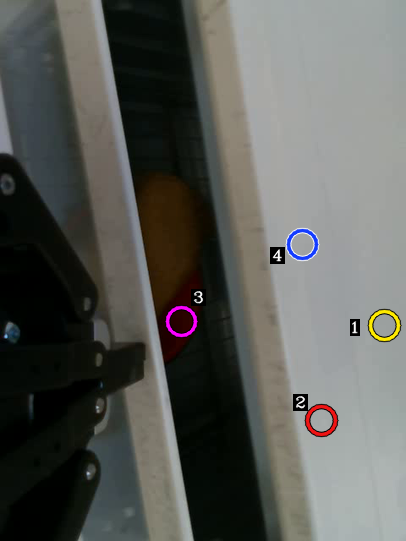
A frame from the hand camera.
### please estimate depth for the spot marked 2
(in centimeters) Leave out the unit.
24.2

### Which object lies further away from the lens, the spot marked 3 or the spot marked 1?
spot marked 3

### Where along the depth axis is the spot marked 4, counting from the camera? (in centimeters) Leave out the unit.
24.3

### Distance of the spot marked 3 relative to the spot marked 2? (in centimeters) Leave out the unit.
22.9

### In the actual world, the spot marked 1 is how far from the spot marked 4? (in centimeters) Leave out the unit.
9.2

